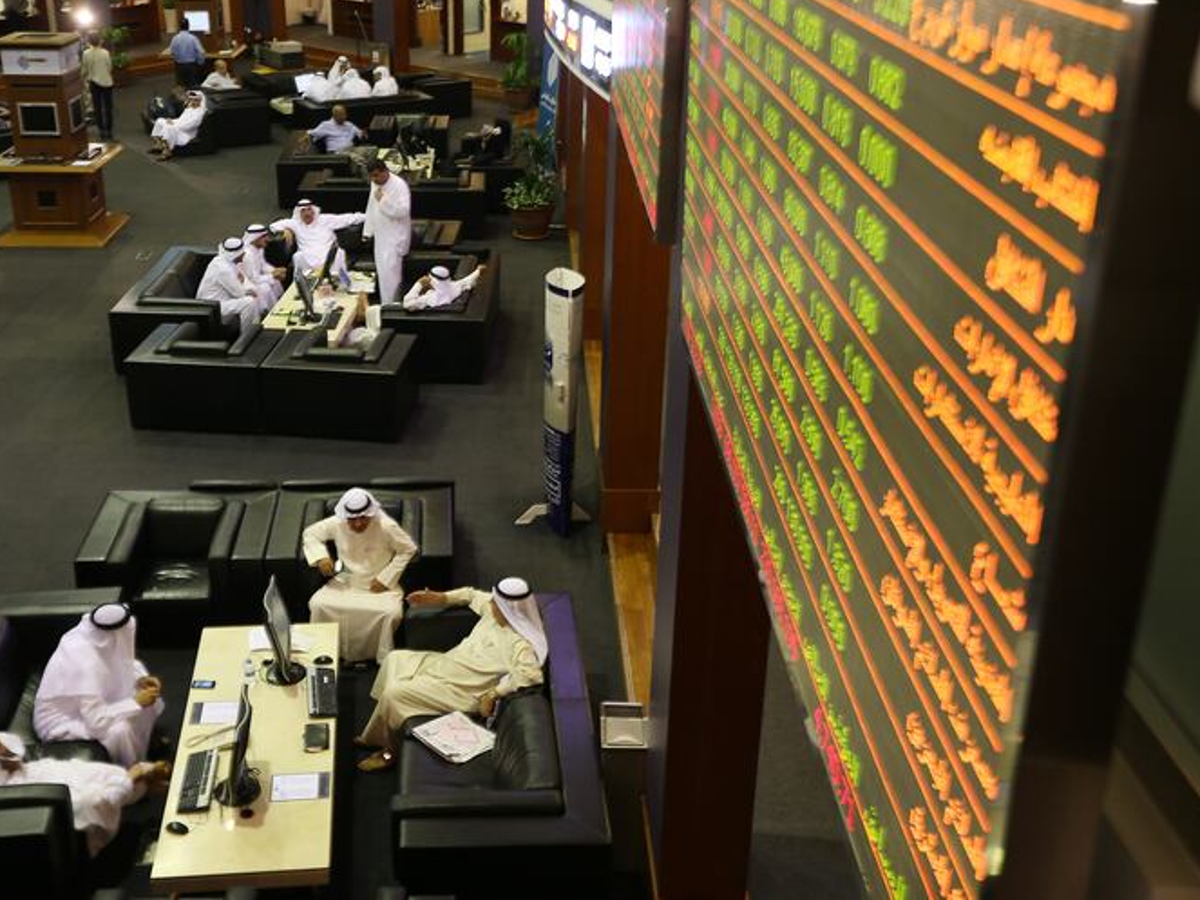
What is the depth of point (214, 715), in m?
6.176
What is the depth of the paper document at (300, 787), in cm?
573.0
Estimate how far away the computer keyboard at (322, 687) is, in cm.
631.2
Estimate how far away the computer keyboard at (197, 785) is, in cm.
572.7
